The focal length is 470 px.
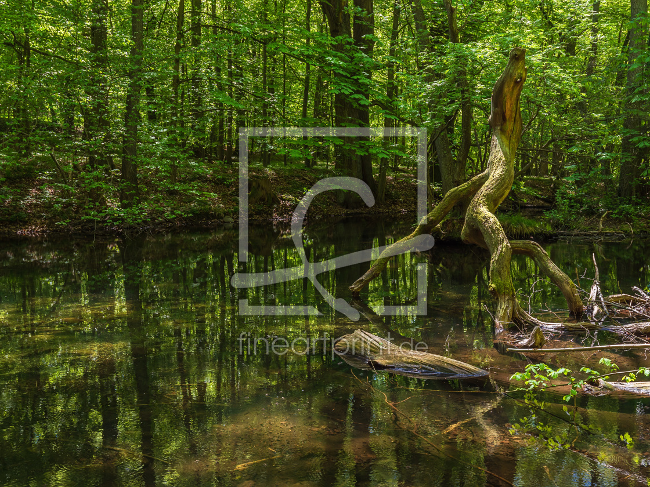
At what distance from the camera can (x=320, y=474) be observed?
322 centimetres

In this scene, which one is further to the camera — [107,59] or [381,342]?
[107,59]

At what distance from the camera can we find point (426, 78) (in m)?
13.4

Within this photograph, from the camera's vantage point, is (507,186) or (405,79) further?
(405,79)

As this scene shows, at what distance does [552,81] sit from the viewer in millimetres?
11087

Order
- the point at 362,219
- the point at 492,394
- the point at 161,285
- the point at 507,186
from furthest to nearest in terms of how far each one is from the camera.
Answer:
the point at 362,219
the point at 161,285
the point at 507,186
the point at 492,394

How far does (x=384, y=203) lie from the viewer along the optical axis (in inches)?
1009

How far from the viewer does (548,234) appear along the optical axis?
611 inches

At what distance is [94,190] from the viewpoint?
15655 mm

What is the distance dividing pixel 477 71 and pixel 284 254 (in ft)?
22.9

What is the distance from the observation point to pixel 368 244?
1469 centimetres

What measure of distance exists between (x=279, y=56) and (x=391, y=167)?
1269 cm

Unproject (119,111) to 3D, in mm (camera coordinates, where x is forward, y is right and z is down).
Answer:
(14147, -6080, -3922)

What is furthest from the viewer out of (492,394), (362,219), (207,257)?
(362,219)

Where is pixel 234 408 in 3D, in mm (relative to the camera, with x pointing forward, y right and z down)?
(4267, -807, 1479)

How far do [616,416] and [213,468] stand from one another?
3.30 m

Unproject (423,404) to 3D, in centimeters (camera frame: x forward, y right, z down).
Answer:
(429, 89, 147)

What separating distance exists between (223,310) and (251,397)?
3.31 metres

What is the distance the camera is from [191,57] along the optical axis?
50.3 feet

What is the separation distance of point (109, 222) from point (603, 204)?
56.3 feet

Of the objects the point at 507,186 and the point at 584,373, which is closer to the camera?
the point at 584,373

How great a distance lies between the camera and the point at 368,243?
1506 centimetres

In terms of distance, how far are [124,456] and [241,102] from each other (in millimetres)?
12011
